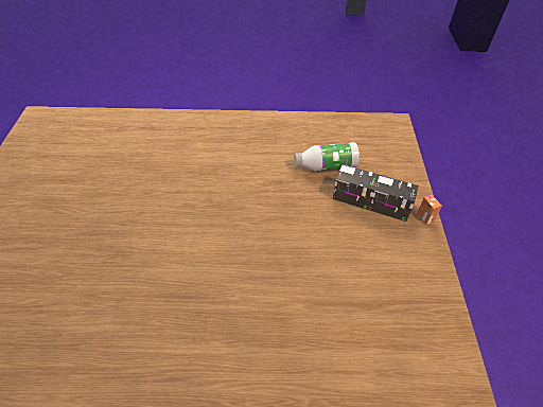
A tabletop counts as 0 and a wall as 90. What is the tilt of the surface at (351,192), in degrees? 90 degrees
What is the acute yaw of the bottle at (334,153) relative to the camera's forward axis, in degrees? 83 degrees
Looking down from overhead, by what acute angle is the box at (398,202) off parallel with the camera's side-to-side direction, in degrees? 23 degrees
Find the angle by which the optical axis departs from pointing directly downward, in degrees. 40 degrees
